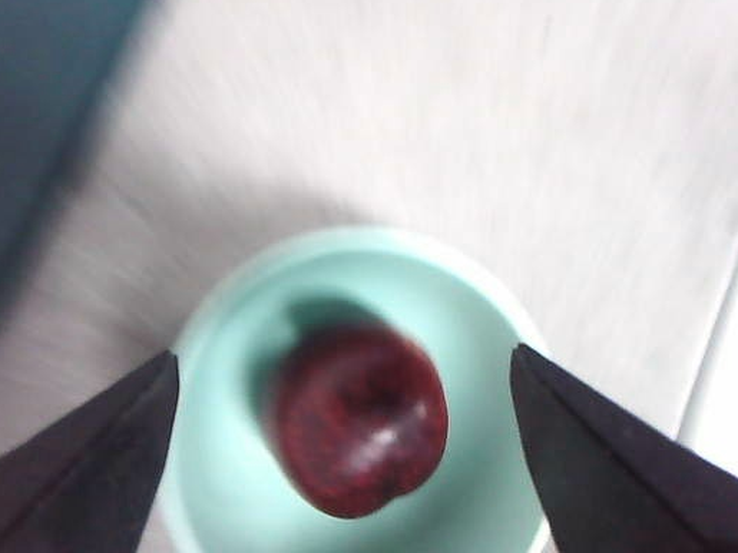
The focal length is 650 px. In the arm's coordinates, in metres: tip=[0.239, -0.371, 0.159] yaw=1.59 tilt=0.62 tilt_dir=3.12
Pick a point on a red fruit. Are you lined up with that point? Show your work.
Red fruit: at (357, 413)
Where the gripper would land if lowered straight down: (343, 372)
Offset right in the image ~ 0.004 m
Offset up in the image ~ -0.012 m
Image right, in the arm's axes = (cos(yaw), sin(yaw)) = (cos(1.59), sin(1.59)) = (-0.019, 1.000)
Image up, in the arm's axes = (-sin(yaw), cos(yaw)) = (-1.000, -0.019)
Move = offset right * image right + offset up * image up = 0.004 * (-0.019, 1.000) + (-0.012) * (-1.000, -0.019) = (0.012, 0.004) m
Target = tip + move = (0.239, -0.371) + (0.012, 0.004) = (0.251, -0.367) m
Distance to move = sqrt(0.012**2 + 0.004**2) = 0.013 m
Lined up (within 0.02 m)? 0.013 < 0.02, so yes
